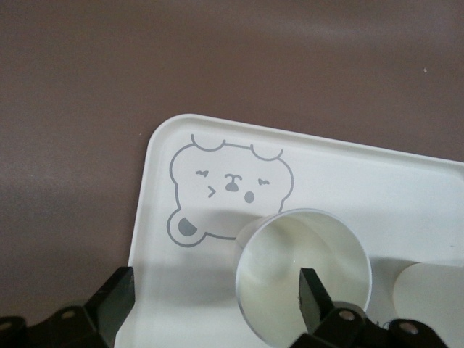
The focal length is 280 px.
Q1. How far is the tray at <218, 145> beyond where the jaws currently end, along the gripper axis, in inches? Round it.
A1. 3

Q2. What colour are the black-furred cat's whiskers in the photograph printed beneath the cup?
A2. There is no cat photograph; it is a grey line drawing of a bear-like character.

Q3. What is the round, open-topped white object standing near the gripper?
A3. It is a white cup.

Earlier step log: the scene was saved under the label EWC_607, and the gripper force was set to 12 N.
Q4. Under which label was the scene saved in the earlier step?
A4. EWC_607

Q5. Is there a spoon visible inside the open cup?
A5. No, there is no spoon visible inside the cup.

